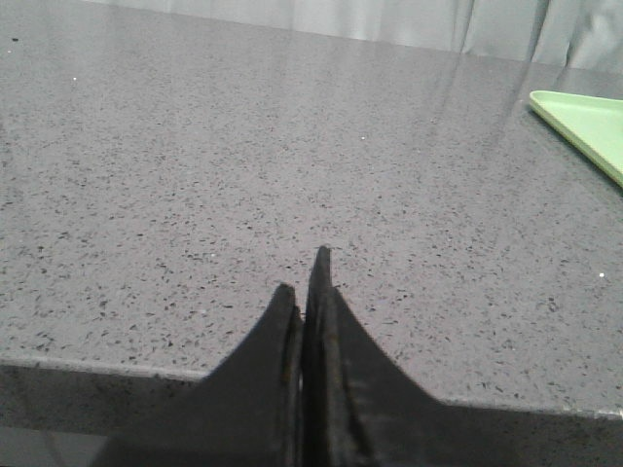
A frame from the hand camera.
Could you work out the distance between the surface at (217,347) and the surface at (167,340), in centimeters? Straight line: 1.9 centimetres.
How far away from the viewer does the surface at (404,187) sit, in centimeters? It's roughly 31.6 centimetres from the lens.
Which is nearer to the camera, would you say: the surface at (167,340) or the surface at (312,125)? The surface at (167,340) is the nearer one.
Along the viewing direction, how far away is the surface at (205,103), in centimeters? Close to 40.6 centimetres.
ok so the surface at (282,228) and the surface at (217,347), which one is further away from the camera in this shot The surface at (282,228) is the more distant one.
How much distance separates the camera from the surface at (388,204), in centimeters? The surface at (388,204) sits about 29.3 centimetres away.
